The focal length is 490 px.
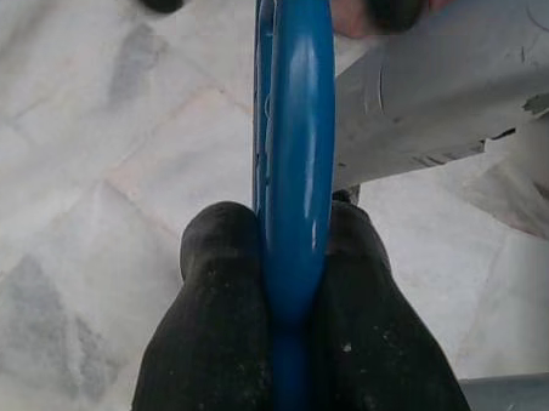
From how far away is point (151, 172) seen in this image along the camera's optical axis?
82.5 centimetres

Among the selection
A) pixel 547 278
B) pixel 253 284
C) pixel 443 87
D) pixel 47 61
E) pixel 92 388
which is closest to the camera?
pixel 253 284

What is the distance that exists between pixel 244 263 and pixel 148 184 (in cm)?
77.8

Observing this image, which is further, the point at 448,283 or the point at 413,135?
the point at 448,283

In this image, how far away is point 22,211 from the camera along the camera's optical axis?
29.91 inches

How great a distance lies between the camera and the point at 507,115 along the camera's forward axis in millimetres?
287

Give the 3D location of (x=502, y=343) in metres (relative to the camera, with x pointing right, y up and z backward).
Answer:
(0.414, -0.254, -0.916)

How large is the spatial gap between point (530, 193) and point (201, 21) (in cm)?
74.4

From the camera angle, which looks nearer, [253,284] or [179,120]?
[253,284]

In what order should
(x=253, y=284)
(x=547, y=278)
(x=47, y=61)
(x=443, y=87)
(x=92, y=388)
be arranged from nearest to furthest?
1. (x=253, y=284)
2. (x=443, y=87)
3. (x=92, y=388)
4. (x=47, y=61)
5. (x=547, y=278)

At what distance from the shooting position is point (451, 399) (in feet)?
0.206

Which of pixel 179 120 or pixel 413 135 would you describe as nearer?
pixel 413 135

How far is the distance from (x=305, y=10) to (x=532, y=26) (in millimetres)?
227

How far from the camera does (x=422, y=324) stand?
0.210 ft

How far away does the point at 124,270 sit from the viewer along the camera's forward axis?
0.764 meters

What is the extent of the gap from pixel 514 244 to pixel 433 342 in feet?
3.366

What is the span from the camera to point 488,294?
94.0 cm

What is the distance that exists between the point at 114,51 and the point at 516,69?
775mm

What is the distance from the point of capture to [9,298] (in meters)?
0.715

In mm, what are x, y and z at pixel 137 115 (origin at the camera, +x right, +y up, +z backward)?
(-242, 159, -853)

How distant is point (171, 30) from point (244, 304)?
94.4cm

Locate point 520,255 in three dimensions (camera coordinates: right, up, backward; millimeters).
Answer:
(476, -98, -981)

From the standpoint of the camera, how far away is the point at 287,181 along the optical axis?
70 mm
